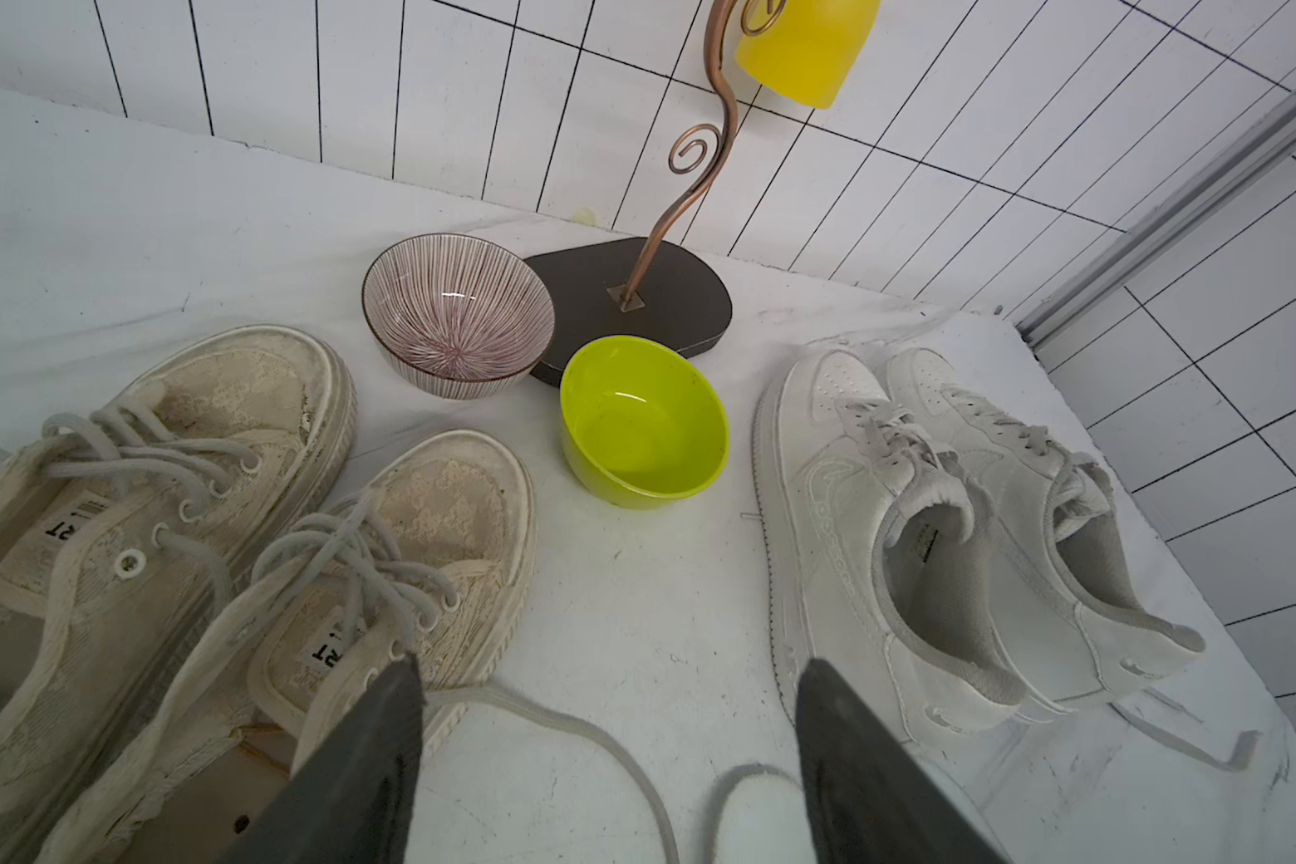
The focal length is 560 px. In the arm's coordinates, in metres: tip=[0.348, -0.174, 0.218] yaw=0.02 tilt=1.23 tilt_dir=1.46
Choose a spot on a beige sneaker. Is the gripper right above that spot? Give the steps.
Beige sneaker: at (328, 612)
Going straight down, the gripper lands at: (424, 814)
Error right in the image: about -0.056 m
Error up in the image: about 0.055 m
Image right, in the arm's axes = (cos(yaw), sin(yaw)) = (cos(0.02), sin(0.02)) = (1.000, 0.020)
Image up, in the arm's axes = (-sin(yaw), cos(yaw)) = (-0.020, 1.000)
Move = error right * image right + error up * image up = -0.056 * (1.000, 0.020) + 0.055 * (-0.020, 1.000) = (-0.057, 0.054) m
Goal = tip + move = (0.348, -0.174) + (-0.057, 0.054) = (0.291, -0.120) m
Distance to move = sqrt((-0.057)^2 + 0.054^2) = 0.079 m
Lined up (within 0.02 m)? 0.079 >= 0.02, so no
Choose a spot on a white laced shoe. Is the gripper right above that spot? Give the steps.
White laced shoe: at (1087, 647)
Going straight down, the gripper lands at: (424, 814)
Error right in the image: about 0.339 m
Error up in the image: about 0.073 m
Image right, in the arm's axes = (cos(yaw), sin(yaw)) = (cos(0.02), sin(0.02)) = (1.000, 0.020)
Image up, in the arm's axes = (-sin(yaw), cos(yaw)) = (-0.020, 1.000)
Move = error right * image right + error up * image up = 0.339 * (1.000, 0.020) + 0.073 * (-0.020, 1.000) = (0.338, 0.080) m
Goal = tip + move = (0.348, -0.174) + (0.338, 0.080) = (0.686, -0.094) m
Distance to move = sqrt(0.338^2 + 0.080^2) = 0.347 m
Lined up (within 0.02 m)? 0.347 >= 0.02, so no
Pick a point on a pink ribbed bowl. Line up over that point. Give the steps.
Pink ribbed bowl: at (455, 301)
Going straight down, the gripper lands at: (424, 814)
Error right in the image: about -0.034 m (as if seen from straight overhead; perspective puts the point's pixel right of the landing spot)
Error up in the image: about 0.253 m
Image right, in the arm's axes = (cos(yaw), sin(yaw)) = (cos(0.02), sin(0.02)) = (1.000, 0.020)
Image up, in the arm's axes = (-sin(yaw), cos(yaw)) = (-0.020, 1.000)
Move = error right * image right + error up * image up = -0.034 * (1.000, 0.020) + 0.253 * (-0.020, 1.000) = (-0.039, 0.252) m
Goal = tip + move = (0.348, -0.174) + (-0.039, 0.252) = (0.309, 0.078) m
Distance to move = sqrt((-0.039)^2 + 0.252^2) = 0.255 m
Lined up before the move (within 0.02 m)? 0.255 >= 0.02, so no
